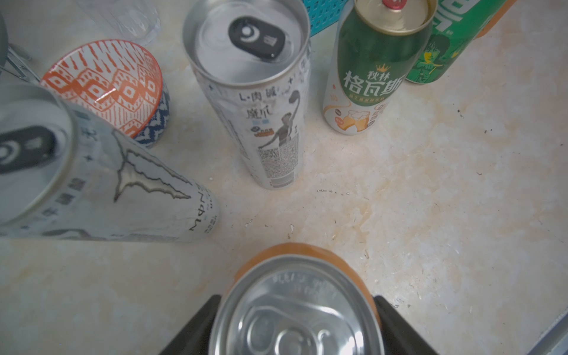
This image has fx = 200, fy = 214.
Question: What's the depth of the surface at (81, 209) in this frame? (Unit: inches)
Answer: 3.0 in

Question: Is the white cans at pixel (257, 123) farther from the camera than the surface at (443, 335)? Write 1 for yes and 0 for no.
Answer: 0

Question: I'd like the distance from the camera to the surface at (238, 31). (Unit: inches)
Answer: 3.2 in

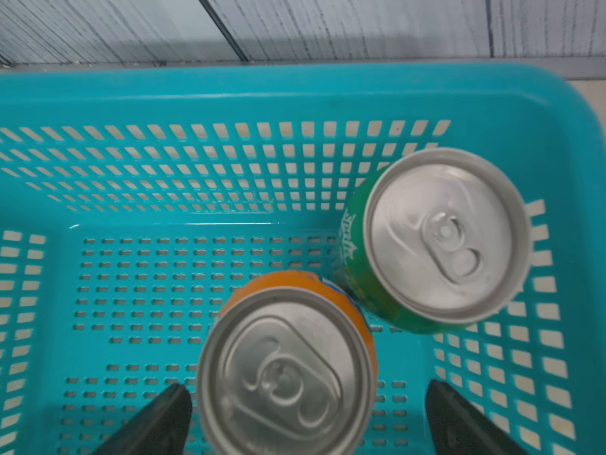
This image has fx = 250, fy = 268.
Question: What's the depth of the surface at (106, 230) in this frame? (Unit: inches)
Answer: 8.3 in

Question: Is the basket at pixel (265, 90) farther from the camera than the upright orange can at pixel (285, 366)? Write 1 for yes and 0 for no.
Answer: 1

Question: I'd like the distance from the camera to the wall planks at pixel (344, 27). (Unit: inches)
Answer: 8.1 in

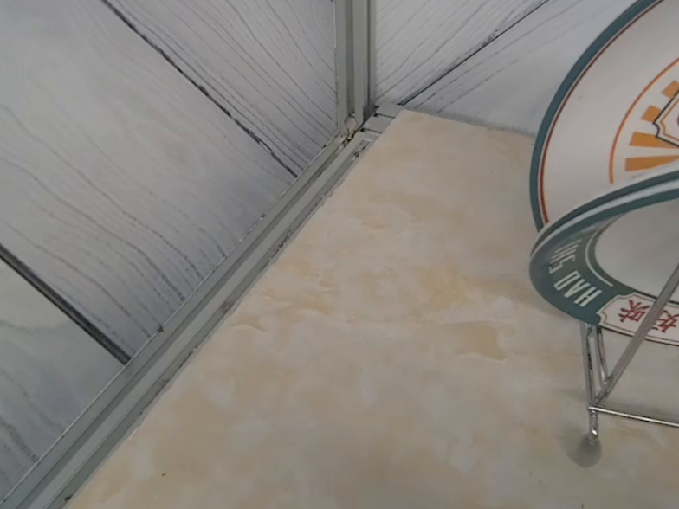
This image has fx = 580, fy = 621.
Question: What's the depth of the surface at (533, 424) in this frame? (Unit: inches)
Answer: 13.2 in

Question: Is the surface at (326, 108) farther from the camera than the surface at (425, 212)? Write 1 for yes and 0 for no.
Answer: 1

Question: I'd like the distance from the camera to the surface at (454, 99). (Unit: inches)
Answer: 21.5 in

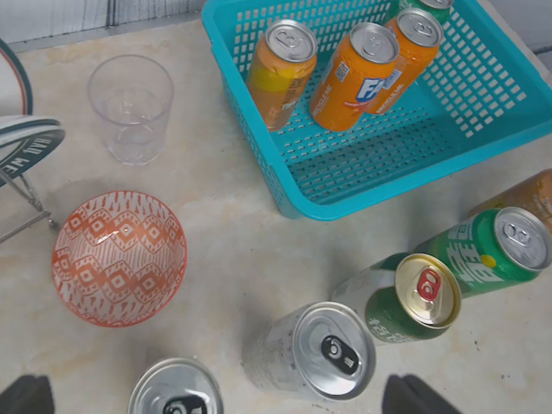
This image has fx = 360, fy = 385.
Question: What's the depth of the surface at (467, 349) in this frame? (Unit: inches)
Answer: 17.0 in

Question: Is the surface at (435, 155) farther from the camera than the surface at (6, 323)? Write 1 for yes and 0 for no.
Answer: 1

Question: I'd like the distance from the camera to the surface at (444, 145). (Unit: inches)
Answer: 20.7 in

